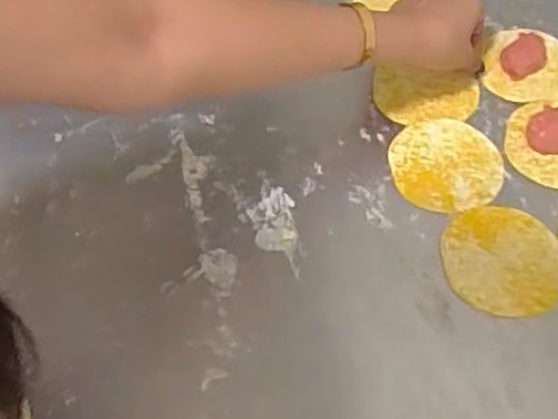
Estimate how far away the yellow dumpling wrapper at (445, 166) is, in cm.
55.2
